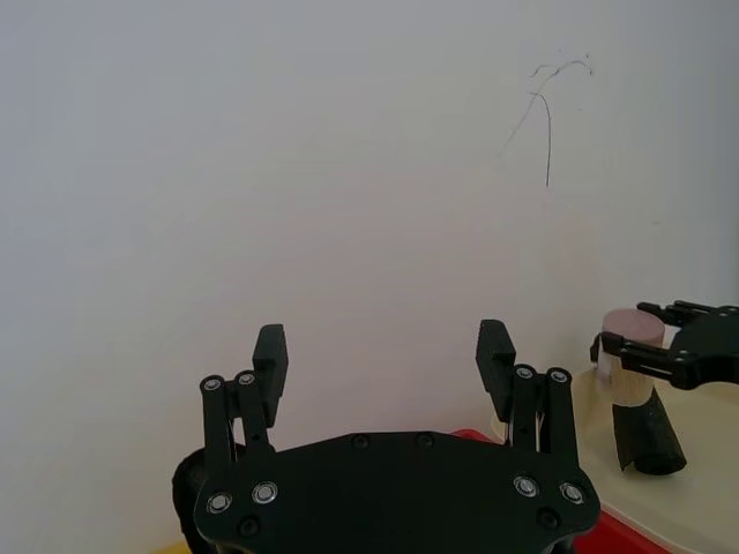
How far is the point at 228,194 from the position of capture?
1.180 feet

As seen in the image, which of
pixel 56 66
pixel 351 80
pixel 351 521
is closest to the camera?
pixel 351 521

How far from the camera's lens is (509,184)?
478 millimetres

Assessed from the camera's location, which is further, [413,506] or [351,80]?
[351,80]

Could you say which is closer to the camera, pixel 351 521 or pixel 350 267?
pixel 351 521

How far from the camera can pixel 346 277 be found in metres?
0.427

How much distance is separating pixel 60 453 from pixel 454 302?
0.373 metres

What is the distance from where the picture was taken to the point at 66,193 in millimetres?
314

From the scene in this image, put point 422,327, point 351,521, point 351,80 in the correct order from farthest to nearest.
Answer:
point 422,327 > point 351,80 > point 351,521

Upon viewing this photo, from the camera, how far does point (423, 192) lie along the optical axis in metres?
0.436

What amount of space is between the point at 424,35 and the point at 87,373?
0.394 m

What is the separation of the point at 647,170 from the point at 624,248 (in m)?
0.102

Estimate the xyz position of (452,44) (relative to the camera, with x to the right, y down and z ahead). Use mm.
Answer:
(77, -217, 418)

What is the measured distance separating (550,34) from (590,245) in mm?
243

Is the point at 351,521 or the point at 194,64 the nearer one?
the point at 351,521

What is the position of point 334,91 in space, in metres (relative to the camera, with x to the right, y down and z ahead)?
(-0.029, -0.157, 0.379)

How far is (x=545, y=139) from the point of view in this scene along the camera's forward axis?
1.597 feet

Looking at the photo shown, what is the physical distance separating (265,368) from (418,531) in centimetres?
8.6

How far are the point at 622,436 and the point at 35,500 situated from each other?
488mm

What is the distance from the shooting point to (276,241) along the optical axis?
1.265ft

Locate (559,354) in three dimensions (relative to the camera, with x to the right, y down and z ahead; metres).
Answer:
(0.244, 0.097, 0.577)

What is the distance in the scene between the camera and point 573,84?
1.608ft

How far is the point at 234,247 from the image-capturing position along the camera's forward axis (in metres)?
0.371
